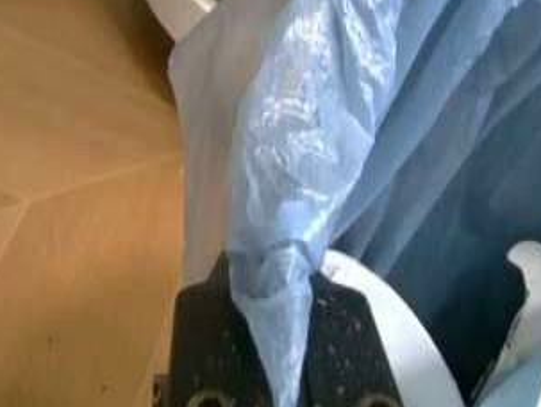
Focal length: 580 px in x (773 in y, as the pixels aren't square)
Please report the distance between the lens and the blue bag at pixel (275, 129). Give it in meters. 0.106 m
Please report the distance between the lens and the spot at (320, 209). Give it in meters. 0.113 m
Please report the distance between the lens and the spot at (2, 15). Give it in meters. 0.586 m
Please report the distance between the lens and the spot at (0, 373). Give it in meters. 0.407 m
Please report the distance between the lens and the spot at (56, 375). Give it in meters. 0.418 m
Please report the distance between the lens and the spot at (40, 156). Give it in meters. 0.512 m
